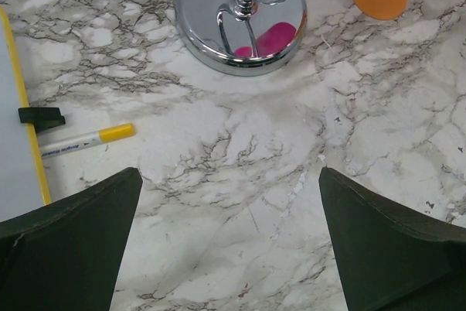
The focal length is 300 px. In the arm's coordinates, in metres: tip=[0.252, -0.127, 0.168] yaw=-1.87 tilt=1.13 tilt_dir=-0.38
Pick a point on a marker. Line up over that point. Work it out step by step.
Marker: pixel (82, 141)
Spot straight below the gripper: (212, 193)
Offset right in the picture ≈ -0.123 m
Offset up in the picture ≈ 0.047 m
Picture right, in the arm's axes = (cos(yaw), sin(yaw)) = (cos(-1.87), sin(-1.87)) = (-0.295, -0.956)
Picture up, in the arm's axes = (-sin(yaw), cos(yaw)) = (0.956, -0.295)
Move = offset right × picture right + offset up × picture up = -0.123 × (-0.295, -0.956) + 0.047 × (0.956, -0.295) = (0.081, 0.104) m
New position = tip + move = (0.252, -0.127) + (0.081, 0.104) = (0.333, -0.023) m
Length of the move = √(0.081² + 0.104²) = 0.132 m
Lined up before the move (within 0.02 m)? 0.132 ≥ 0.02, so no
